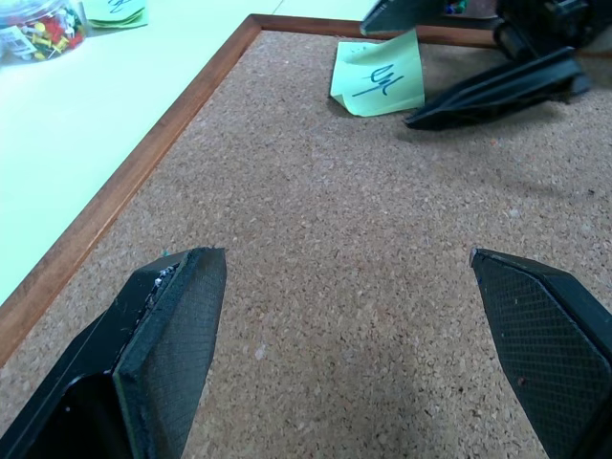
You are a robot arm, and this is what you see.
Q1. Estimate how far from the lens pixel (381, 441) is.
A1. Depth: 114 millimetres.

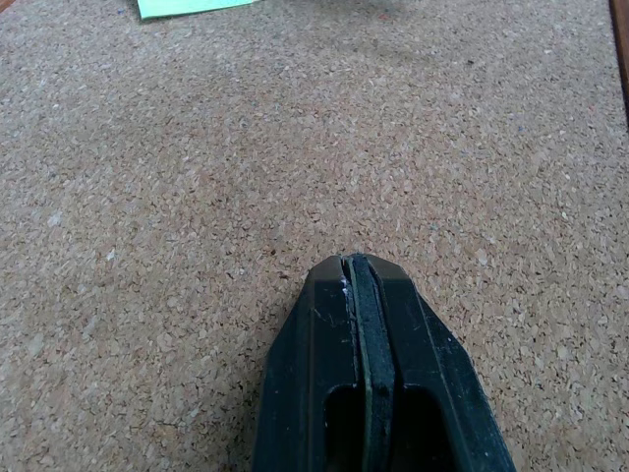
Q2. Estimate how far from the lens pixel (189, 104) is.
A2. Depth: 140 millimetres.

